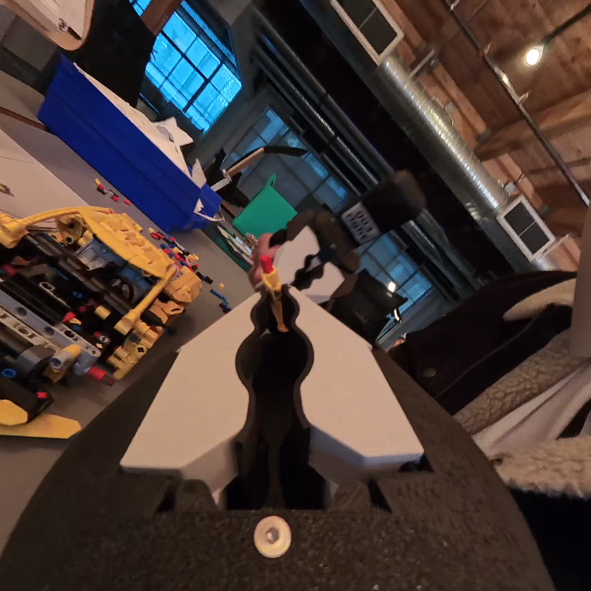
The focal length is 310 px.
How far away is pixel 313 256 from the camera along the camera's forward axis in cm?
28.8

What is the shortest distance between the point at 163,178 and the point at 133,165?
0.052m

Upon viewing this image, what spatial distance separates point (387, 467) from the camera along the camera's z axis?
0.063 meters

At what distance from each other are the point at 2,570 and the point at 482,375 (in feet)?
1.231

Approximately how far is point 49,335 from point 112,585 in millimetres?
163

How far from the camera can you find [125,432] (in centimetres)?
6.6

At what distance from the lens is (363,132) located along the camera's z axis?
17.266ft

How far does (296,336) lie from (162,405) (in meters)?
0.048

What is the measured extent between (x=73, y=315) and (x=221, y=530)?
181 millimetres

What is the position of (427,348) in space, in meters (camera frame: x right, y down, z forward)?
(0.168, 0.072, 0.406)

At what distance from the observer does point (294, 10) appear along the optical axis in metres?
4.796

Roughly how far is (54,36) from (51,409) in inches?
18.15

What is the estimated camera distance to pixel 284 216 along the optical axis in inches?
59.44

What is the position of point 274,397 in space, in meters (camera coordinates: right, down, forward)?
(-0.023, 0.112, 0.325)

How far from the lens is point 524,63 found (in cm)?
312.2

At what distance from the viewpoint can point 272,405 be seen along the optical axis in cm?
30.7

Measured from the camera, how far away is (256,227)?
1.520 meters

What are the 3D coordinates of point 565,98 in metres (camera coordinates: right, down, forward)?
(2.402, -1.729, 3.082)
